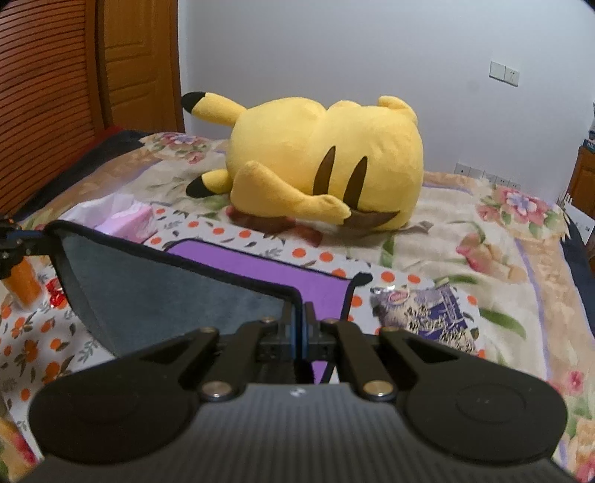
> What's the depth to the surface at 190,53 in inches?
57.2 inches.
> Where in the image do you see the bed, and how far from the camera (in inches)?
427,255, 17.9 inches
